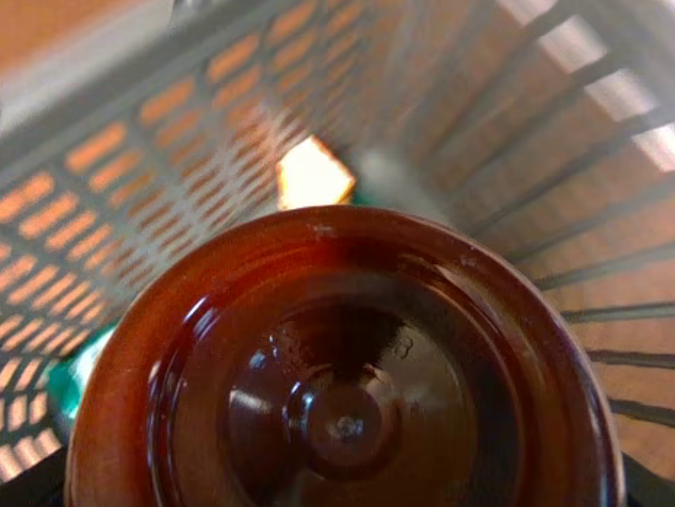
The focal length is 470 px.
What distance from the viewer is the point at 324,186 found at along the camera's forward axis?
34.9 centimetres

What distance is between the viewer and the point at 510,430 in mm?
76

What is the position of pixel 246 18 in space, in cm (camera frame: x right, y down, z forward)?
(-4.0, -10.3, 20.4)

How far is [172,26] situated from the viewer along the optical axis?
180mm

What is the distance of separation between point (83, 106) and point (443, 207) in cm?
30.1

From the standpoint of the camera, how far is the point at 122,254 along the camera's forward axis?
293 millimetres

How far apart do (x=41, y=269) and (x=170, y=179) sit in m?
0.081

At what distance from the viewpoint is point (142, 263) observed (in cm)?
32.6

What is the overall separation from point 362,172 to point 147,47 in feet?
0.889

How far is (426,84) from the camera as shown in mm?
340

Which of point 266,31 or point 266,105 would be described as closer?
point 266,31

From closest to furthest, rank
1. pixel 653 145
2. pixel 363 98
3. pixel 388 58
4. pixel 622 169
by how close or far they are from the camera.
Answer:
1. pixel 653 145
2. pixel 622 169
3. pixel 388 58
4. pixel 363 98

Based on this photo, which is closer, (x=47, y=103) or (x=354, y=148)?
(x=47, y=103)

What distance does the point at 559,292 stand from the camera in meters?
0.344

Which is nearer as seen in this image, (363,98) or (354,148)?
(363,98)

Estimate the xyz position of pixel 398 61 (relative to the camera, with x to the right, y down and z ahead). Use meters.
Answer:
(0.042, -0.133, 0.326)

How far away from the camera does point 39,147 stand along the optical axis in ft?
0.585

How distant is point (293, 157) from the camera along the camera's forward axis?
35.4 cm

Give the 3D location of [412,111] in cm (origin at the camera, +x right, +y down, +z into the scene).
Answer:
(5.9, -11.2, 37.2)

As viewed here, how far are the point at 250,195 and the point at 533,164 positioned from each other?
205 millimetres

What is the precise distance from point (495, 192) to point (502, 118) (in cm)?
6.1

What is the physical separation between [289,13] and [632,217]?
0.728 ft

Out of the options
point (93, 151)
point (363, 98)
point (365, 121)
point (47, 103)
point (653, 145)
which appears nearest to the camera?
point (47, 103)
